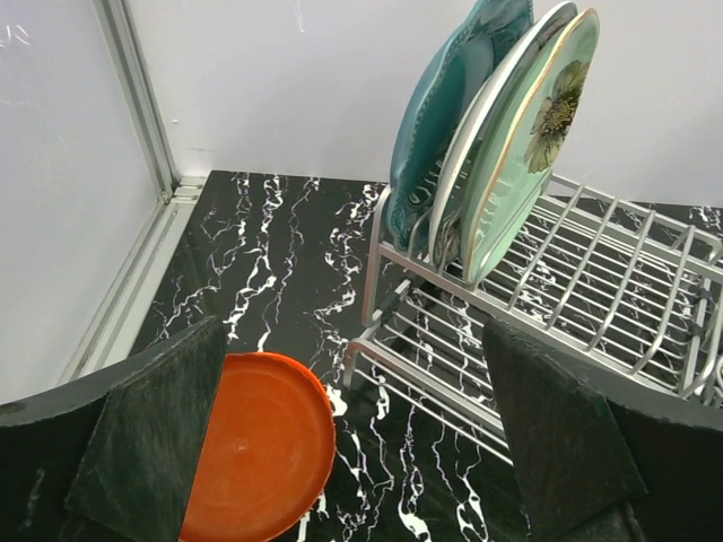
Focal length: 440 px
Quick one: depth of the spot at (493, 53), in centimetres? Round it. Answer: 32
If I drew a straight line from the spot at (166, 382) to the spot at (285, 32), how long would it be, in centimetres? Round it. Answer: 59
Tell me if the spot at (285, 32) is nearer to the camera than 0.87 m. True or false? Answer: true
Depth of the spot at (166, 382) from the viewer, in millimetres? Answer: 103
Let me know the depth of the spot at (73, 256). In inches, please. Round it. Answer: 21
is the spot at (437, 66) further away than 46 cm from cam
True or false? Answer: false
